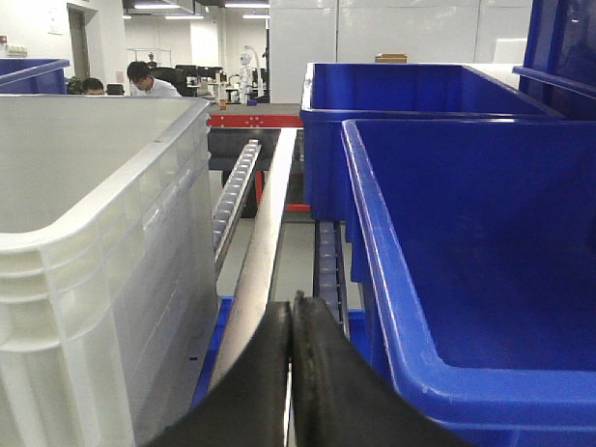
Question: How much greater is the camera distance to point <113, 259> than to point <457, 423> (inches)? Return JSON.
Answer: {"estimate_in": 2.0}

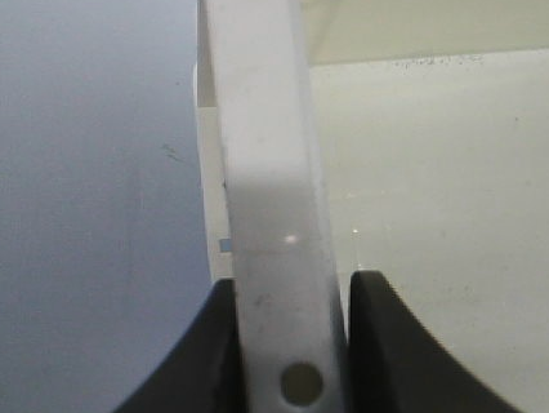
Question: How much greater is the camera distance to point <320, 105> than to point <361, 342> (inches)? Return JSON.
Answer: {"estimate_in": 9.2}

